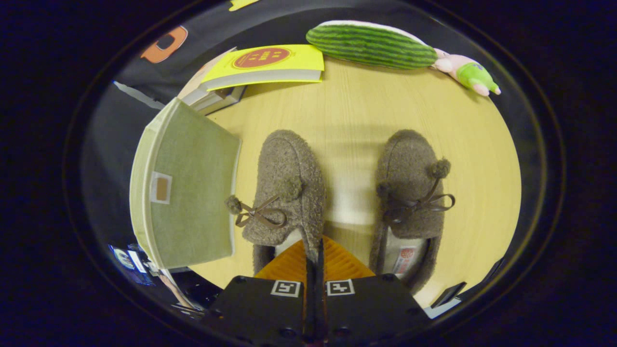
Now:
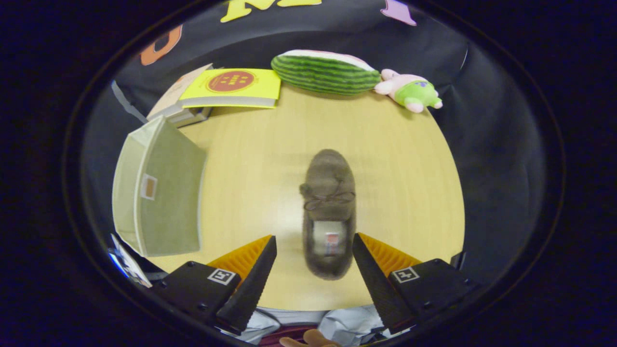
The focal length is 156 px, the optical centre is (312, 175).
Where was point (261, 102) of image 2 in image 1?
[304, 76]
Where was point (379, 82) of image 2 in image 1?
[437, 59]
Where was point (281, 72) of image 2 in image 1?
[321, 43]
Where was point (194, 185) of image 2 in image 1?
[224, 179]
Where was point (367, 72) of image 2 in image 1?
[424, 46]
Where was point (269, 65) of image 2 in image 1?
[304, 40]
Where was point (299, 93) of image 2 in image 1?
[348, 66]
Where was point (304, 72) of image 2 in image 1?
[352, 41]
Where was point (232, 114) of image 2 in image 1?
[268, 93]
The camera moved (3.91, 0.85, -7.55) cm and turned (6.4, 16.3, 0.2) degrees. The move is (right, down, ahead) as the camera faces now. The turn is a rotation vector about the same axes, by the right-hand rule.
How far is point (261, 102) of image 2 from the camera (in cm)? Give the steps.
In image 1: (304, 76)
Lens distortion: too large to triangulate
Estimated depth: about 33.7 cm
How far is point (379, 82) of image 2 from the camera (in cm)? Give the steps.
In image 1: (437, 59)
Lens distortion: too large to triangulate
Estimated depth: about 32.2 cm
